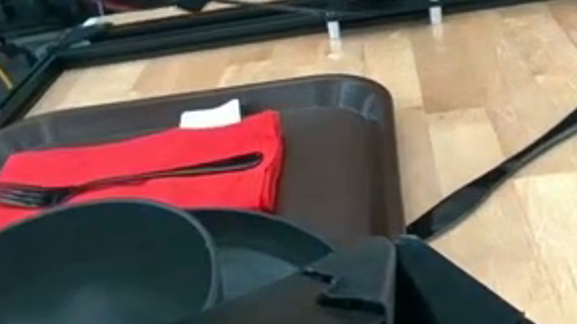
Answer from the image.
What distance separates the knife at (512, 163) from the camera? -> The depth is 420 mm.
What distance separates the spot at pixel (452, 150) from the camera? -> The depth is 453 mm.
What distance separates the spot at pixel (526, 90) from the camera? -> The depth is 504 mm.
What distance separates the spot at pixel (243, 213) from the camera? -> The depth is 371 mm.
